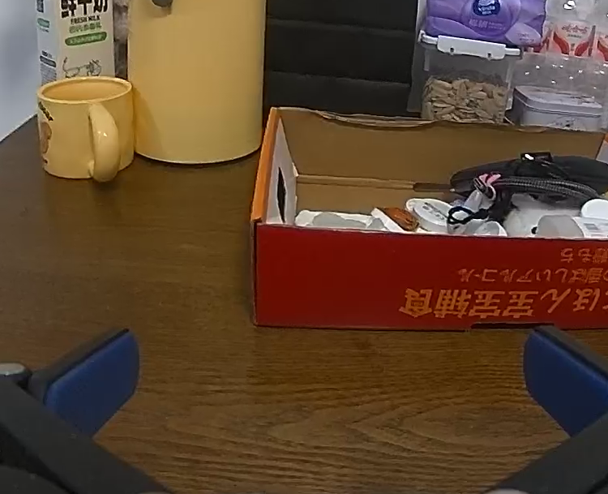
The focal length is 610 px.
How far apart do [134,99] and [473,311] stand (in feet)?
1.283

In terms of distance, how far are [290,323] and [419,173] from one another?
253mm

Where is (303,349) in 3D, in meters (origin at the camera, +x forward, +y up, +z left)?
(0.354, -0.060, 0.001)

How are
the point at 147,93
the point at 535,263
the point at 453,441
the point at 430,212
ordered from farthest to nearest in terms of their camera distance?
the point at 147,93
the point at 430,212
the point at 535,263
the point at 453,441

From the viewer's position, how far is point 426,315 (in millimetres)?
362

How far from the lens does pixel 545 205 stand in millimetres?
419

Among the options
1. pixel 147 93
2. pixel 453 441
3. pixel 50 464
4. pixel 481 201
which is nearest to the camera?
pixel 50 464

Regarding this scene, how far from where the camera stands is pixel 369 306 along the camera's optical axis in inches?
14.09

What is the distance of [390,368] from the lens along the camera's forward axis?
340mm

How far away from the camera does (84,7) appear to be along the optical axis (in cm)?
59.6

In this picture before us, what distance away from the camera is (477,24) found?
24.45 inches

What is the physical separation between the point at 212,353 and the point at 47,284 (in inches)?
5.43

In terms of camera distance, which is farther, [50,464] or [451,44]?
[451,44]

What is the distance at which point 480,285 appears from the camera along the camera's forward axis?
34.9 cm

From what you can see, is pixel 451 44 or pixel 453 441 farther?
pixel 451 44

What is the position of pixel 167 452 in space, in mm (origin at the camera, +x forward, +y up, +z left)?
(277, -100, 66)

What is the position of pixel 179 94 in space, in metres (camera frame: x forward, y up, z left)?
(0.552, 0.142, 0.119)

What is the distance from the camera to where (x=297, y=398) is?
316 millimetres

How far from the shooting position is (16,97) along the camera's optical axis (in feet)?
2.688

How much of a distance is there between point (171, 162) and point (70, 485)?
0.539 meters

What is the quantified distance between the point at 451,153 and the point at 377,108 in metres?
0.175

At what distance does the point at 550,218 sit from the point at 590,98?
1.561 feet

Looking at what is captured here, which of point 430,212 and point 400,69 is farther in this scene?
point 400,69
